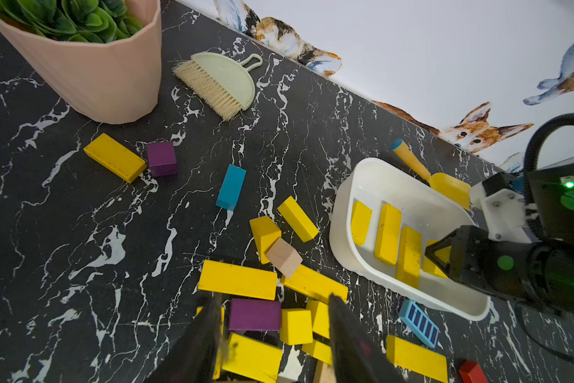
Operator: Is the pixel column number of the terracotta pot at 105,77 lower than that of the image's centre column?
Robot: yes
Operator: If every pixel's x were replaced by width minus x, which side would the terracotta pot at 105,77 land on, right or left?
Robot: right
